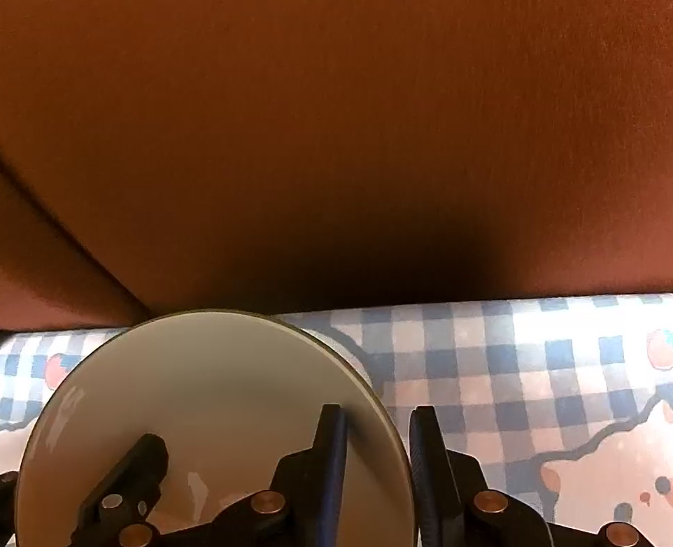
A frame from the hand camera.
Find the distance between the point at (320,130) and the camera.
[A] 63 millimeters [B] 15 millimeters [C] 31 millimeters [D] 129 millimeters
D
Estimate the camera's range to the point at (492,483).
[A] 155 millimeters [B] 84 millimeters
A
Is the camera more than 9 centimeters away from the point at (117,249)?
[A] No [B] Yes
B
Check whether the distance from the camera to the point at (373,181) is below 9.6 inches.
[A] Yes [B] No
A
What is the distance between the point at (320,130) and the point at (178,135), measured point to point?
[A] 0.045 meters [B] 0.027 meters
A
